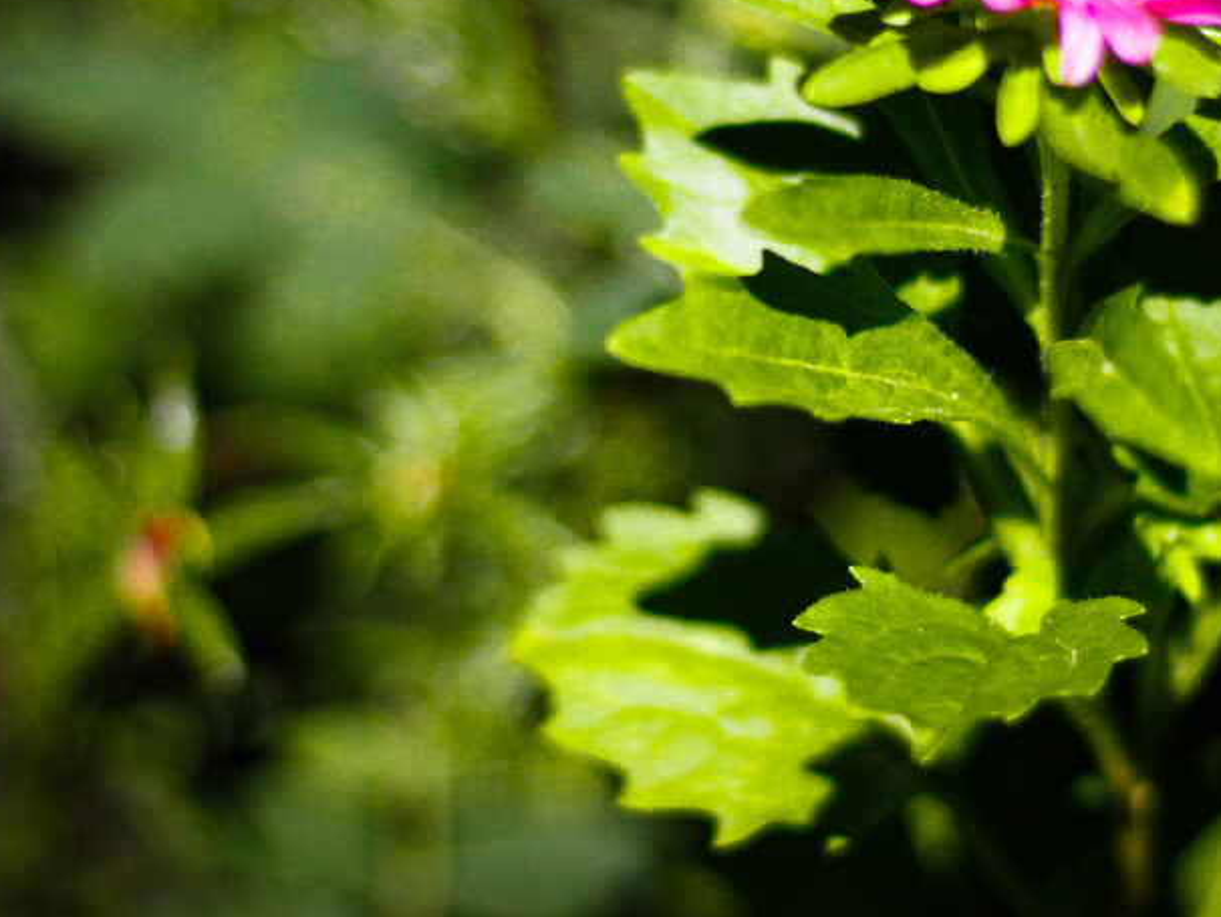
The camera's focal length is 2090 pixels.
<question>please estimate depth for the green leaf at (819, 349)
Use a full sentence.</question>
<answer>From where the picture was taken, the green leaf at (819, 349) is about 21.5 centimetres away.</answer>
